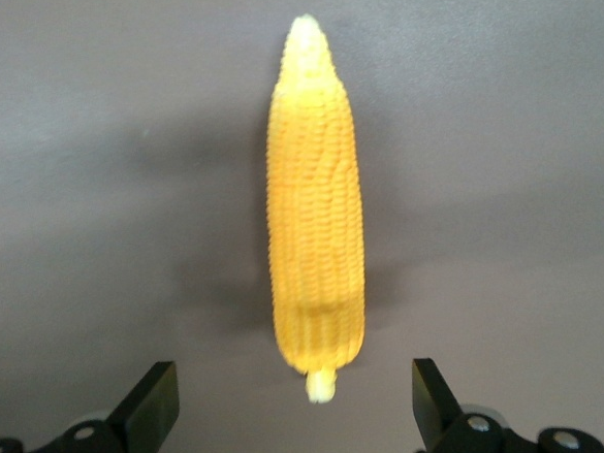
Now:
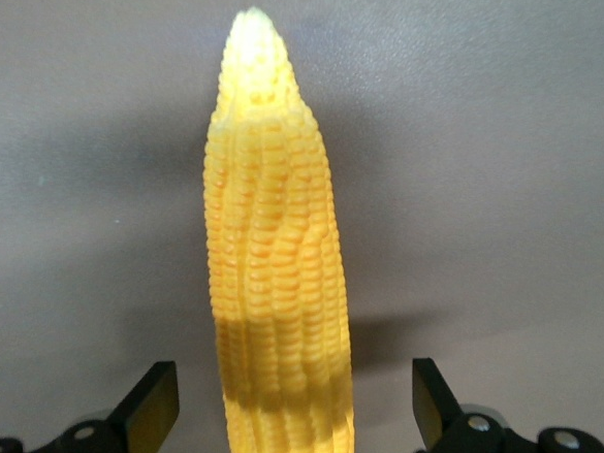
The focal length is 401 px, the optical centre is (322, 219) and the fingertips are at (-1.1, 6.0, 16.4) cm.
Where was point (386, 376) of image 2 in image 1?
[384, 315]
